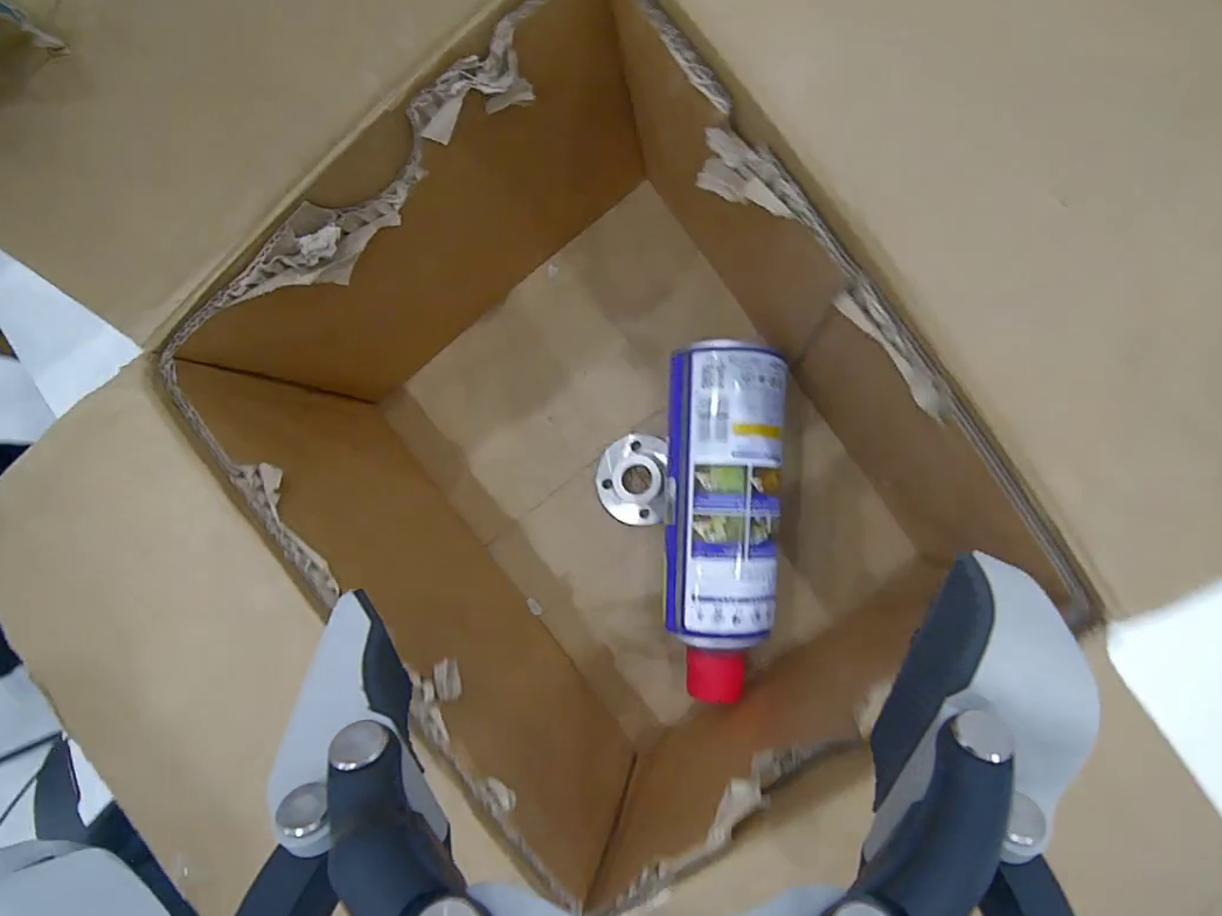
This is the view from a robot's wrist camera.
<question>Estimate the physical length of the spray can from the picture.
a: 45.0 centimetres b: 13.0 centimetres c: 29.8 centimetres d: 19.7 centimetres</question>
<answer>d</answer>
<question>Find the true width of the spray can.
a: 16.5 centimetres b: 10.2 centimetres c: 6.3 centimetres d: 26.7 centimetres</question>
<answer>c</answer>
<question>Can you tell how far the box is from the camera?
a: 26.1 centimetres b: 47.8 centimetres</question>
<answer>a</answer>
